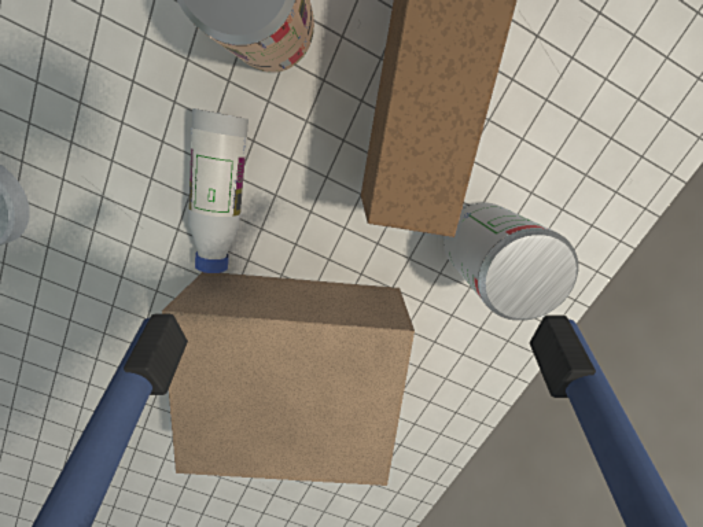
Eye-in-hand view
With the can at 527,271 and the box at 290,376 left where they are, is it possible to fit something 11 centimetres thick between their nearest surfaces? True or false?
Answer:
False.
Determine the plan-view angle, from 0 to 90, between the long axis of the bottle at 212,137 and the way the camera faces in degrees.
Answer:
13
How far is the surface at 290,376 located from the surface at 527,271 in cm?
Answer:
21
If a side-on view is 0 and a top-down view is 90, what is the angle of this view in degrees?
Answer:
70
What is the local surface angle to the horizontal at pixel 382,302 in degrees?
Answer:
90
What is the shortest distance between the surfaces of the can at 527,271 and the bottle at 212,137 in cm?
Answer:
20
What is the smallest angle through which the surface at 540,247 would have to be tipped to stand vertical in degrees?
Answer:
90
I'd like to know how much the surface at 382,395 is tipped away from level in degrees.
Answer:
0
